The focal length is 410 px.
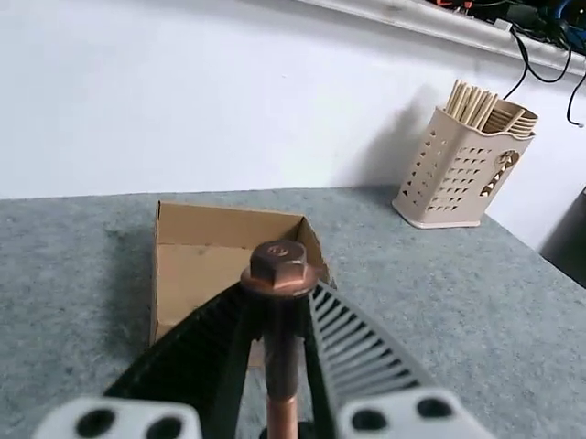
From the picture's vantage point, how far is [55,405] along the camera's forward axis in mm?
268

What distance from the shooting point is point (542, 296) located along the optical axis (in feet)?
1.745

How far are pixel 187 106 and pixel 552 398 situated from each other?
1.536 ft

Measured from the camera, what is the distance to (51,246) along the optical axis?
381mm

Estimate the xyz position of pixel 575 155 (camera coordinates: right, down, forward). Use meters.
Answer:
(0.605, -0.136, 0.884)

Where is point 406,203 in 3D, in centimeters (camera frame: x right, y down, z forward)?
(17.1, -2.2, 61.5)

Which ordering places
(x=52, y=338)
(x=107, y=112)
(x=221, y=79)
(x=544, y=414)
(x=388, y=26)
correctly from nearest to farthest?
(x=52, y=338)
(x=544, y=414)
(x=107, y=112)
(x=221, y=79)
(x=388, y=26)

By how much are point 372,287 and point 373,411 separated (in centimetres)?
39.3

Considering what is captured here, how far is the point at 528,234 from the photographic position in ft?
3.329

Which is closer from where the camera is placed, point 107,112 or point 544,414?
point 544,414

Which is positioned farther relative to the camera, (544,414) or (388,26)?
(388,26)

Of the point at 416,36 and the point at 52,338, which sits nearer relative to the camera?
the point at 52,338

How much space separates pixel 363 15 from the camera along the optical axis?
464 millimetres

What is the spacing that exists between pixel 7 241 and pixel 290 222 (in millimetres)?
265

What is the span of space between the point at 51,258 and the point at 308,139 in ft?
1.100

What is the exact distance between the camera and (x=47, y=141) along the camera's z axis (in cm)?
40.4

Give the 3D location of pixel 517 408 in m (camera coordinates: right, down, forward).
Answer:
(0.200, 0.169, 0.367)

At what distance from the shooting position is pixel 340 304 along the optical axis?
0.110 metres

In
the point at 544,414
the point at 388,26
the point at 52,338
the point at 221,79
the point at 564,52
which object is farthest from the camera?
the point at 564,52

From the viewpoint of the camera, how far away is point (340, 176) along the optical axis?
632 millimetres

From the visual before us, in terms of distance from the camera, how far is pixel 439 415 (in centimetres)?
7.4

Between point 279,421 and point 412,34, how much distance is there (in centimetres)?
52.8
